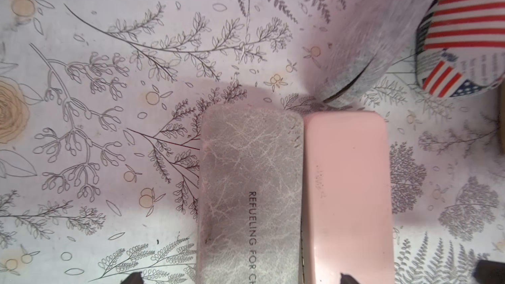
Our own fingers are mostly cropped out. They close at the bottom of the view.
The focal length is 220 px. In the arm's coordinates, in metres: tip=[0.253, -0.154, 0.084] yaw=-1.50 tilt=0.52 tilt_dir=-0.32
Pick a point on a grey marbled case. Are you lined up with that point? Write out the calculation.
Grey marbled case: at (249, 207)
Spot straight below the gripper: (231, 242)
Gap right in the picture ≈ 0.011 m
Gap up in the picture ≈ 0.020 m
Picture right, in the arm's axes = (cos(yaw), sin(yaw)) = (cos(-1.50), sin(-1.50)) = (0.071, -0.997)
Picture up, in the arm's axes = (-sin(yaw), cos(yaw)) = (0.997, 0.071)
Move = gap right * picture right + gap up * picture up = 0.011 * (0.071, -0.997) + 0.020 * (0.997, 0.071) = (0.021, -0.010) m
Goal = tip + move = (0.253, -0.154) + (0.021, -0.010) = (0.274, -0.164) m
Length of the move = sqrt(0.021^2 + (-0.010)^2) = 0.023 m
Lined up (within 0.02 m)? 0.023 >= 0.02, so no
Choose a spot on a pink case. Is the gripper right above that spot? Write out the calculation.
Pink case: at (347, 190)
Spot straight below the gripper: (231, 242)
Gap right in the picture ≈ 0.082 m
Gap up in the picture ≈ 0.027 m
Picture right, in the arm's axes = (cos(yaw), sin(yaw)) = (cos(-1.50), sin(-1.50)) = (0.071, -0.997)
Picture up, in the arm's axes = (-sin(yaw), cos(yaw)) = (0.997, 0.071)
Move = gap right * picture right + gap up * picture up = 0.082 * (0.071, -0.997) + 0.027 * (0.997, 0.071) = (0.033, -0.080) m
Goal = tip + move = (0.253, -0.154) + (0.033, -0.080) = (0.286, -0.234) m
Length of the move = sqrt(0.033^2 + (-0.080)^2) = 0.087 m
Lined up (within 0.02 m)? 0.087 >= 0.02, so no
